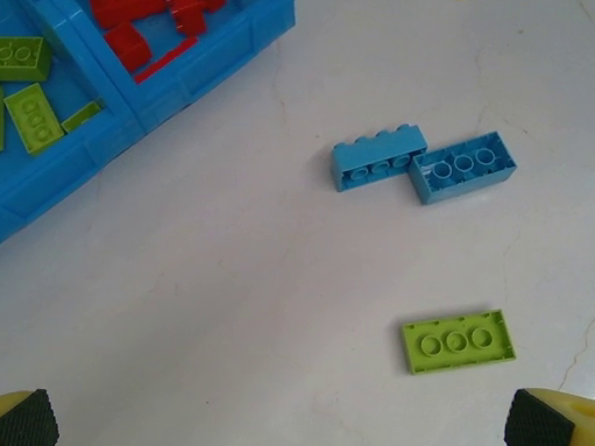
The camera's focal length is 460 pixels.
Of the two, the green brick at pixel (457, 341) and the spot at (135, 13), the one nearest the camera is the green brick at pixel (457, 341).
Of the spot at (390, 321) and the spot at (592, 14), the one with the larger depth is the spot at (592, 14).
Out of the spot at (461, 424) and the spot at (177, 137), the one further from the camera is the spot at (177, 137).
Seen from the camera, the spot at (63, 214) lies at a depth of 14 inches.
